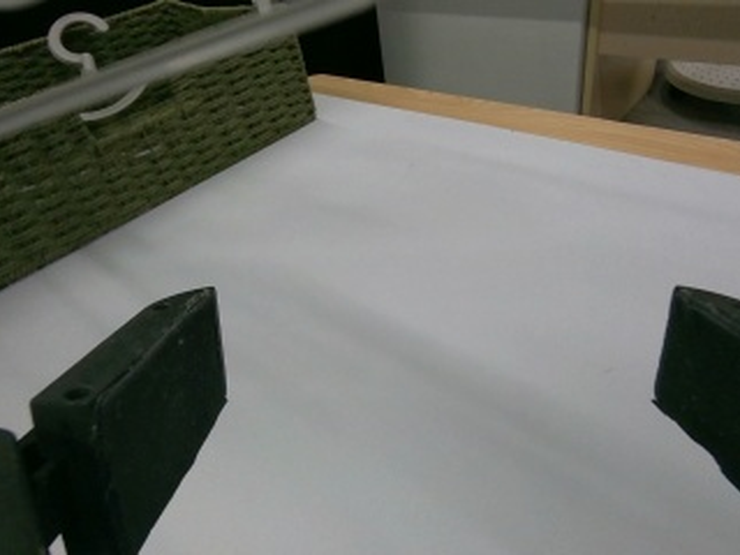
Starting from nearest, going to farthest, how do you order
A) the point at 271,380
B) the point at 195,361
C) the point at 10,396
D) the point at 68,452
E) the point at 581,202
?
1. the point at 68,452
2. the point at 195,361
3. the point at 271,380
4. the point at 10,396
5. the point at 581,202

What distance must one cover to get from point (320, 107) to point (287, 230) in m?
0.256

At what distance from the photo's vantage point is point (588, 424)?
23.2 cm

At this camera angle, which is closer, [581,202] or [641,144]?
[581,202]

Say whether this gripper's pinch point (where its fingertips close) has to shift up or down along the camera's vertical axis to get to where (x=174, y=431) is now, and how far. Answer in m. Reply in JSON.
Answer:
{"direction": "down", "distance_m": 0.018}

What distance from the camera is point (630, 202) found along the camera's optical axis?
356 mm

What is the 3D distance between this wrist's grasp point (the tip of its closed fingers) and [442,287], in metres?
0.214

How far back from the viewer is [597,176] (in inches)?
15.35

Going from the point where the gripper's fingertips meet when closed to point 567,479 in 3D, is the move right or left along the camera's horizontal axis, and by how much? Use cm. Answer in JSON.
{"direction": "right", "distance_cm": 7.2}

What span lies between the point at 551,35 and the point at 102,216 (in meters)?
1.351

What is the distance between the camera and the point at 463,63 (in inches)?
62.87

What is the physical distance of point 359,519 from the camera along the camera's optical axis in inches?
8.64

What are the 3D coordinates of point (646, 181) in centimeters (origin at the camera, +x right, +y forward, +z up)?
(21.1, 37.3, 7.3)

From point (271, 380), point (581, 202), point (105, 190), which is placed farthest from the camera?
point (105, 190)

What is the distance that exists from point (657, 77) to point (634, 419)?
203.5 centimetres

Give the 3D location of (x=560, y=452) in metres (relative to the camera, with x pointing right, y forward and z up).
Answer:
(0.087, 0.225, -0.080)

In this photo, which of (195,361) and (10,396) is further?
(10,396)

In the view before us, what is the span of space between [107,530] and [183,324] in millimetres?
31

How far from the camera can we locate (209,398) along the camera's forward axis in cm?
9.2

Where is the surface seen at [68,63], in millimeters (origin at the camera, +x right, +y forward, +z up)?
(-335, 572, 238)

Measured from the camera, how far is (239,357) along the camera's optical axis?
31.0cm

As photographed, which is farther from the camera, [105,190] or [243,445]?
[105,190]

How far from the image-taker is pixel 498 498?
21.4 centimetres

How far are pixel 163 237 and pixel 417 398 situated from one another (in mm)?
283

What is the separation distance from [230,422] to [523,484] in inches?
6.07

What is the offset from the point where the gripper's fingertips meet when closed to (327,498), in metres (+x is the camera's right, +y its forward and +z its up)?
(-0.034, 0.118, -0.094)

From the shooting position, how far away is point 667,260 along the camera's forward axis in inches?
12.00
